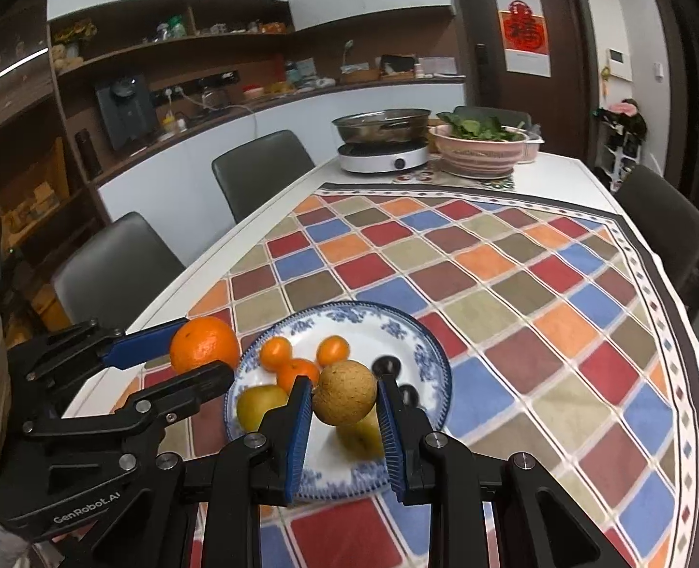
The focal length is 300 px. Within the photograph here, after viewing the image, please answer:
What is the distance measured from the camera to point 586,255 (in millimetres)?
361

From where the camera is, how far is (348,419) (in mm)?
108

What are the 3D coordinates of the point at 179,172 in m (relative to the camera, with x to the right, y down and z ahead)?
(-0.629, -0.425, 0.929)

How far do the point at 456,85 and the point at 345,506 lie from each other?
1.928 m

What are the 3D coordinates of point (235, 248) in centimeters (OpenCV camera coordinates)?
(-21.8, -7.1, 54.3)

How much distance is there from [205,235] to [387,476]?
1.156 m

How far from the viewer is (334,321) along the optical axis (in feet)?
1.091

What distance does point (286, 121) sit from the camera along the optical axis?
140.7cm

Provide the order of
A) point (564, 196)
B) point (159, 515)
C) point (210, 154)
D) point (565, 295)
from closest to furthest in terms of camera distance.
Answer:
point (159, 515) → point (565, 295) → point (564, 196) → point (210, 154)

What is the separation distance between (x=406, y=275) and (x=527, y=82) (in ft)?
7.048

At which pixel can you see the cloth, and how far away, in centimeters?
(485,284), 35.0 centimeters

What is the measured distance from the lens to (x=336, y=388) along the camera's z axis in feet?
0.353

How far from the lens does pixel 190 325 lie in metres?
0.139

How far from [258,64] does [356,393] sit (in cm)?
228.4

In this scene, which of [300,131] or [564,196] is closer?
[564,196]

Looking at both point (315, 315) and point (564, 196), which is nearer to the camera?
point (315, 315)

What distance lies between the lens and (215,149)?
105.5 centimetres

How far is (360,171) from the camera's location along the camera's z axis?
71.2cm
